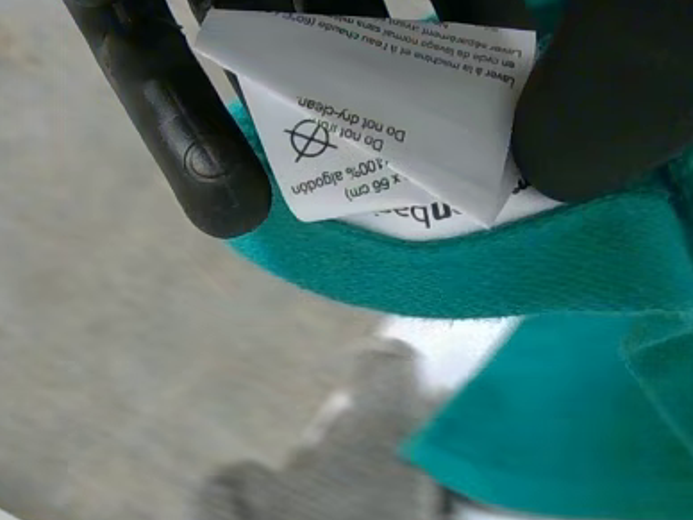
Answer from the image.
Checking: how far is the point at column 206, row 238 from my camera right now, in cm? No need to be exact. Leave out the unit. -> 63
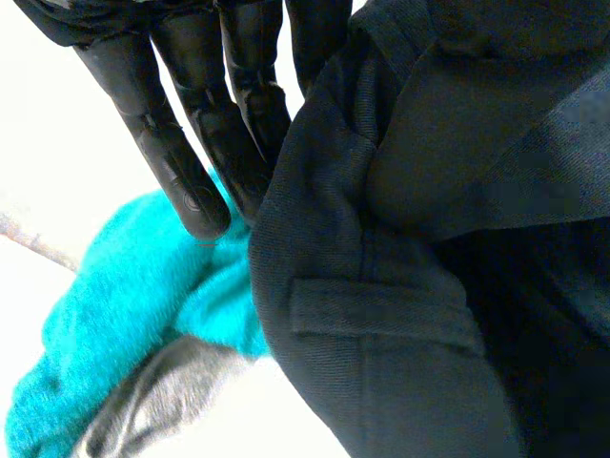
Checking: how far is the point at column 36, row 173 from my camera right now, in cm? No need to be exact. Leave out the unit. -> 54
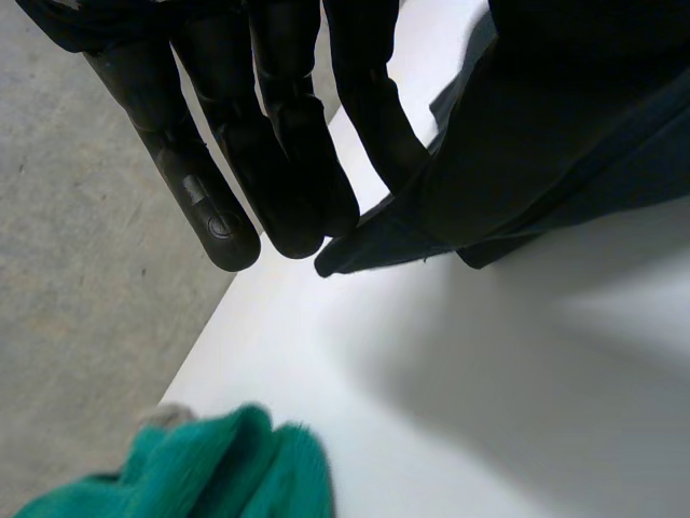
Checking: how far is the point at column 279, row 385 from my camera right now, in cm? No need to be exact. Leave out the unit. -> 30
